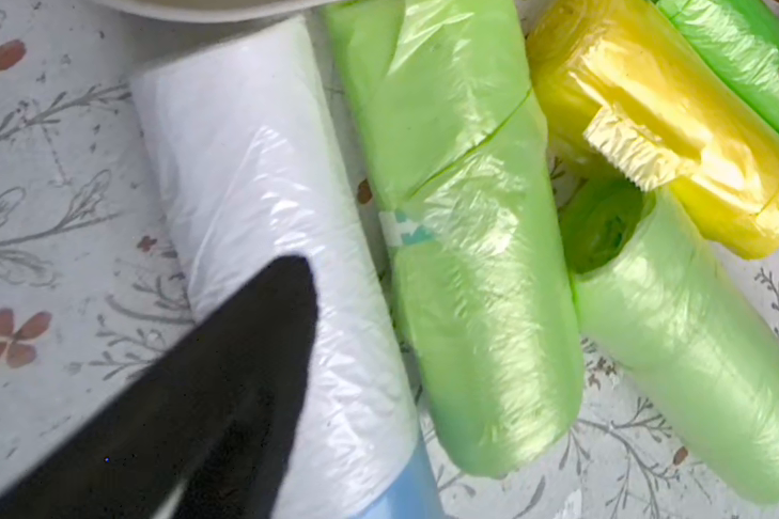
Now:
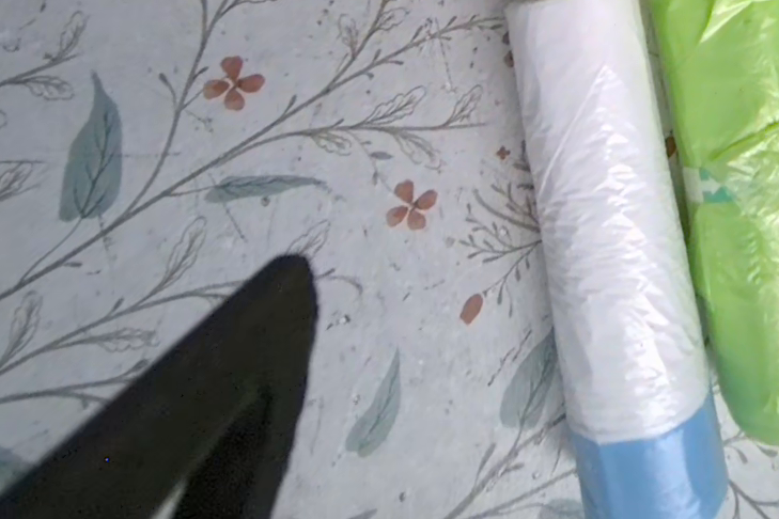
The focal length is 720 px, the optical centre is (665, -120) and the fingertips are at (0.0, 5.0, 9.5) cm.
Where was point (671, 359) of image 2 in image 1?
[367, 427]
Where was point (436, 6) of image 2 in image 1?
[34, 85]
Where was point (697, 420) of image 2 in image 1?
[403, 480]
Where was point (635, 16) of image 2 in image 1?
[303, 60]
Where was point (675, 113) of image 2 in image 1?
[366, 155]
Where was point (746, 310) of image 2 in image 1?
[455, 347]
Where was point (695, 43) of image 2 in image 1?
[381, 77]
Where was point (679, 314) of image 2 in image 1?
[374, 376]
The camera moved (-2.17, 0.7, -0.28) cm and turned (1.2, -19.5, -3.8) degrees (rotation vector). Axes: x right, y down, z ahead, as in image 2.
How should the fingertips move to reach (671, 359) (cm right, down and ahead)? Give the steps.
In image 1: (367, 427)
Lens distortion: small
Without the rotation = (367, 427) rotated by (-1.2, 19.5, 3.8) degrees = (592, 392)
Shift in x = 592 - 671 = -79 px
Pixels from centre = 592 - 665 = -73 px
Depth = (focal length * move right - pixels from centre * move ahead) / shift = (720 * (-2.17) - (-73) * (-0.28)) / (-79) = (-1562.4 - 20.44) / (-79) = -1582.84 / (-79) = 20.0 cm
Right of the camera: about 0.2 cm
Down from the camera: about 12.5 cm
From the fingertips = (right, down, depth) - fingertips = (0.2, 12.5, 20.0) - (0.0, 5.0, 9.5) = (0.2, 7.5, 10.5) cm
Would closing now pinch that exact spot? no
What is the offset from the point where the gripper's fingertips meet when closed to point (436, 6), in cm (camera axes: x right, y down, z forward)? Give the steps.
In image 1: (34, 85)
Lens distortion: small
Without the rotation = (34, 85) rotated by (-1.2, 19.5, 3.8) degrees = (367, 33)
Shift in x = 367 - 436 = -69 px
Pixels from centre = 367 - 665 = -298 px
Depth = (focal length * move right - pixels from centre * move ahead) / shift = (720 * (-2.17) - (-298) * (-0.28)) / (-69) = (-1562.4 - 83.44) / (-69) = -1645.84 / (-69) = 23.9 cm
Right of the camera: about -7.6 cm
Down from the camera: about 3.9 cm
From the fingertips = (right, down, depth) - fingertips = (-7.6, 3.9, 23.9) - (0.0, 5.0, 9.5) = (-7.6, -1.1, 14.4) cm
Would closing now pinch that exact spot? no
